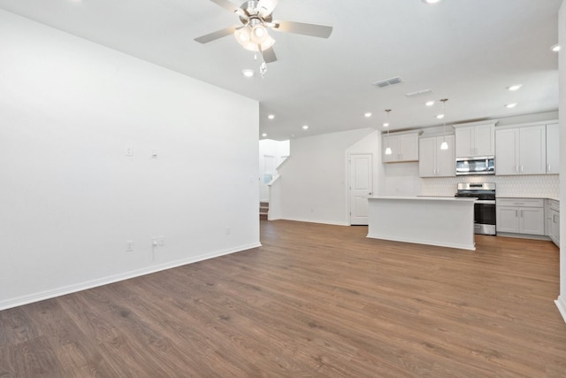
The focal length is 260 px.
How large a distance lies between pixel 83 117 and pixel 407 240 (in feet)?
19.0

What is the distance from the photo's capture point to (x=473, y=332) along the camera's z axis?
6.91 feet

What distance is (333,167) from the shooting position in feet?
26.5

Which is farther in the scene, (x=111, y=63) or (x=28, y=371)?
(x=111, y=63)

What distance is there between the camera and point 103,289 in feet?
9.93

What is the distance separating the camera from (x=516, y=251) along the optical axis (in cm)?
457

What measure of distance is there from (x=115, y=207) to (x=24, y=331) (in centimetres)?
145

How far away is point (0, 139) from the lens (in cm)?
254

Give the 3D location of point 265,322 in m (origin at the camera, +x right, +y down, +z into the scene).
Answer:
(-0.15, 1.16, 2.28)

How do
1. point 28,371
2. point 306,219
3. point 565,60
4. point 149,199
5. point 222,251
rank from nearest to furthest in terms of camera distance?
1. point 28,371
2. point 565,60
3. point 149,199
4. point 222,251
5. point 306,219

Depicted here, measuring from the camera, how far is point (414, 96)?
4801 millimetres

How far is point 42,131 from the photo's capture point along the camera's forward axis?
9.05ft

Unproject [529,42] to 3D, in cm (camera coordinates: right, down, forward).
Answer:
(286, -171, 304)

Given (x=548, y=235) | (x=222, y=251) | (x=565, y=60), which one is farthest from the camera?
(x=548, y=235)

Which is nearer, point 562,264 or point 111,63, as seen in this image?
point 562,264

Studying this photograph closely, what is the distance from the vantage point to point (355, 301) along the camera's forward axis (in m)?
2.67

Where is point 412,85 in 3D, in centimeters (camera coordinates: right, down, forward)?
(213, -170, 430)

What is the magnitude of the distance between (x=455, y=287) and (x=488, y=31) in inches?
112

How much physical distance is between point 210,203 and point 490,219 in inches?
246

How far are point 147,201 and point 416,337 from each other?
342 cm

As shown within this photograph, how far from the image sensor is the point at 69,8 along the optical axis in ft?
8.16

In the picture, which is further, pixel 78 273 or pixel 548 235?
pixel 548 235

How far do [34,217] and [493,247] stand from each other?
6.95 metres
